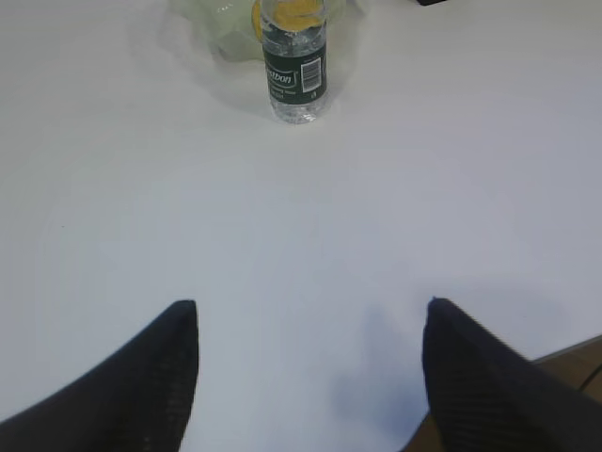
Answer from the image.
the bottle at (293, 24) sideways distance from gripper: left 10 mm
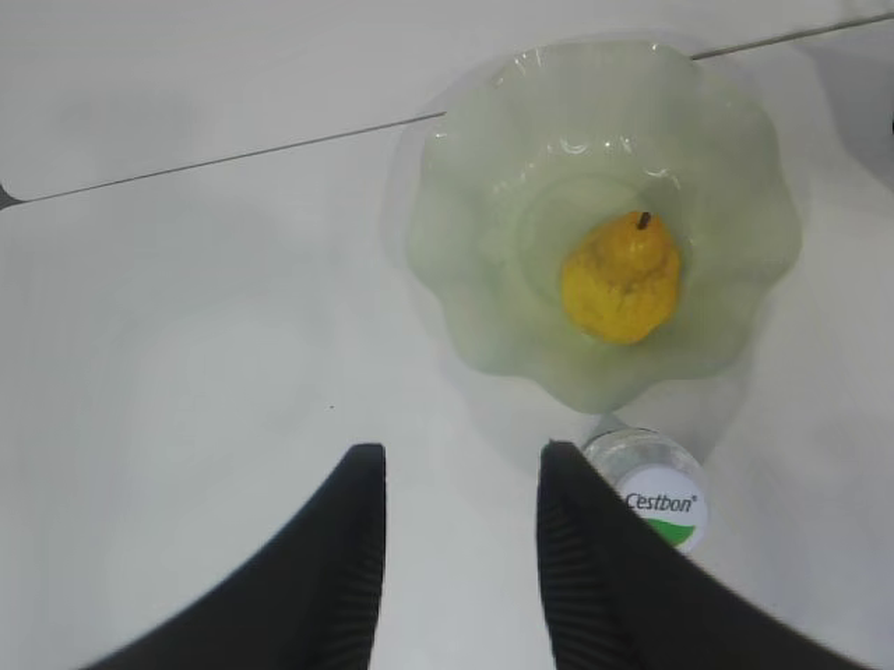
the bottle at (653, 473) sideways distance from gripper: right 69 mm
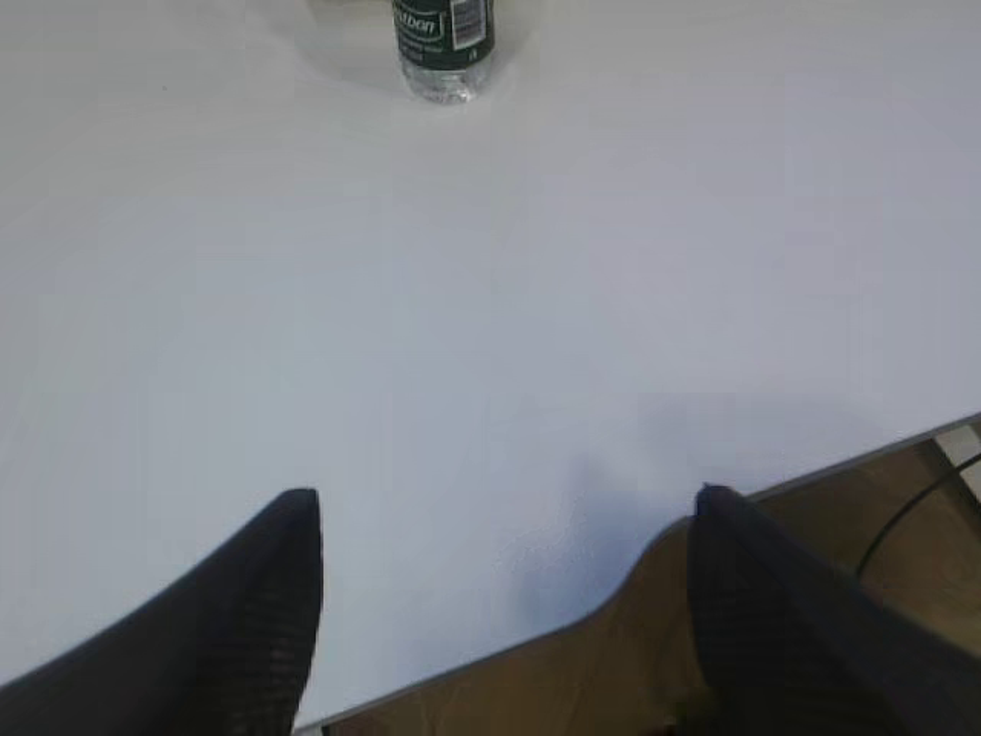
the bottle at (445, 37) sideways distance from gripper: left 30 mm
